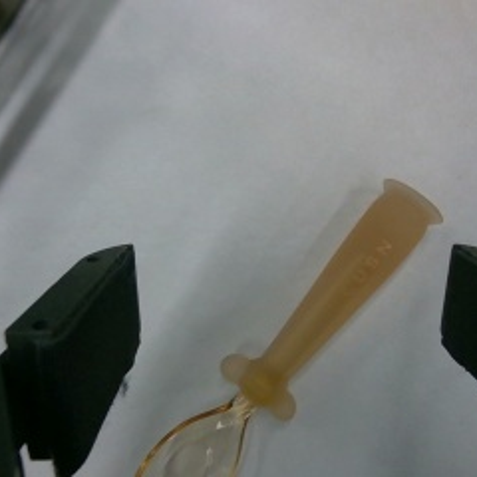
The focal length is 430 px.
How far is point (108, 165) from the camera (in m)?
0.142
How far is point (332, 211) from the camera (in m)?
0.141
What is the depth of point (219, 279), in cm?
14.1
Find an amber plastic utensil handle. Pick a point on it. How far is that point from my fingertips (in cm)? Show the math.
Where the fingertips would meet: at (292, 267), depth ≈ 11.4 cm
Amber plastic utensil handle: at (378, 245), depth ≈ 14.0 cm
Ahead = object depth - fingertip depth = 14.0 - 11.4 = 2.6 cm
Right of the fingertips ≈ 3.0 cm
Down from the fingertips ≈ -0.5 cm
Straight-line distance = √(ahead² + right² + down²) = √(2.6² + 3.0² + (-0.5)²) = 4.0 cm
